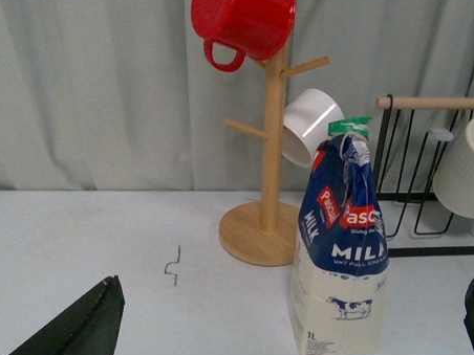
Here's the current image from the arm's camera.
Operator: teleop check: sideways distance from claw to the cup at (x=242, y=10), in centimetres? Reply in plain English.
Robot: Something like 1.3 cm left.
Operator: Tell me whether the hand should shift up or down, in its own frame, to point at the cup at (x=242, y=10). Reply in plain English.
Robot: Move the gripper up.
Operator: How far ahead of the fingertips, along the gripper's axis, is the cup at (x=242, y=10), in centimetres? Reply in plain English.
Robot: Around 29.5 cm to go.
